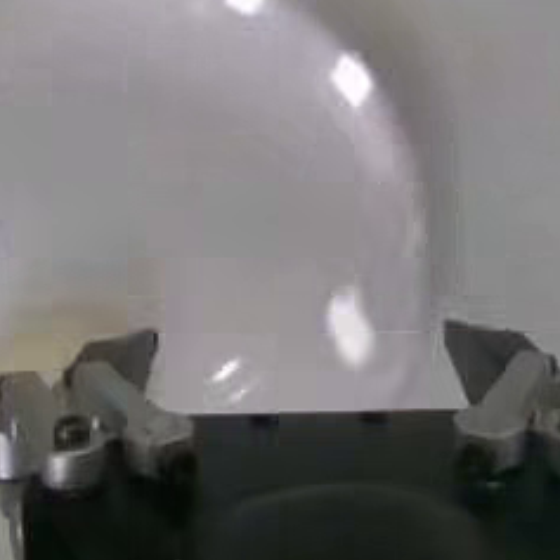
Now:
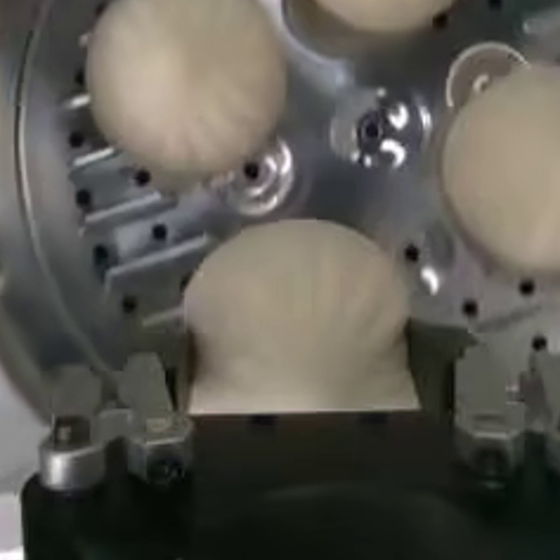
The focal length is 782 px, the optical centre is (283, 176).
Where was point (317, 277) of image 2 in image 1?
out of view
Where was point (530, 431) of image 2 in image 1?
on the gripper
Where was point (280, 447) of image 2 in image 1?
on the gripper
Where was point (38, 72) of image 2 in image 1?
out of view
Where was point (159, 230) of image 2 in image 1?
out of view
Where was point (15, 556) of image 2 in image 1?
[95, 62]
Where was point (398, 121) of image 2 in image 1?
out of view
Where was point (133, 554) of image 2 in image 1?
on the gripper
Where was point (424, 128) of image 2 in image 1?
out of view
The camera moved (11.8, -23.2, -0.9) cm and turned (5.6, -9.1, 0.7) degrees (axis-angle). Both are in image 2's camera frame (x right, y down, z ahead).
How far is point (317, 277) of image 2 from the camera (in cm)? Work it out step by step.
Same point in image 1: out of view, so can't triangulate
Depth ≈ 23.8 cm
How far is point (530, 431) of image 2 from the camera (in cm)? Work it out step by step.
Same point in image 1: it moves with the camera, so can't triangulate
Depth ≈ 15.6 cm
